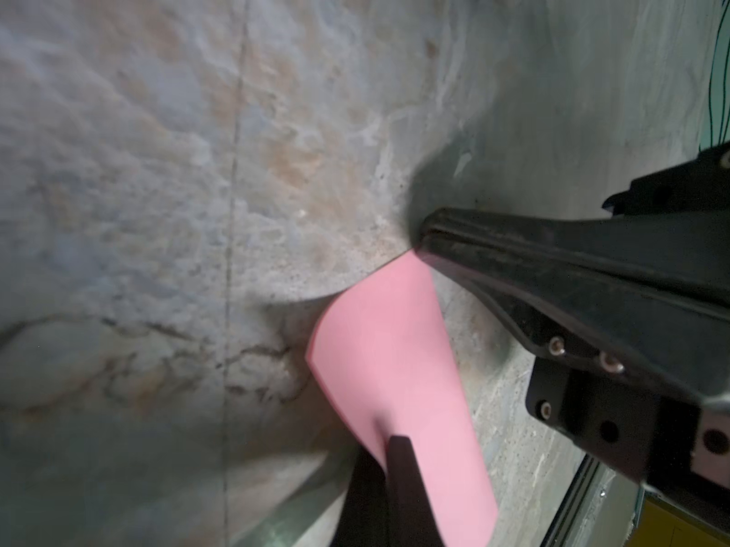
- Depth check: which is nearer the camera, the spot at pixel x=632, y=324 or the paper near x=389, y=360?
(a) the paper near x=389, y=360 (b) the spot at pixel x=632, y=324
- (b)
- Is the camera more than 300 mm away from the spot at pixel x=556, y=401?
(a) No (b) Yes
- (a)
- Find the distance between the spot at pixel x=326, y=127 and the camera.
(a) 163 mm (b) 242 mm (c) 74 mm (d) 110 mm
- (c)
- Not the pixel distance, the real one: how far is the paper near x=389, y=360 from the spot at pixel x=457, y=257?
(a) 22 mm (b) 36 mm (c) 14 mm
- (b)
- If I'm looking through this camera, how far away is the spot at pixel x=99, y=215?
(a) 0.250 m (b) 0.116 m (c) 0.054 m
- (c)
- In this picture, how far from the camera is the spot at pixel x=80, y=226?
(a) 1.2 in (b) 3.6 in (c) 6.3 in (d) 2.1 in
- (d)
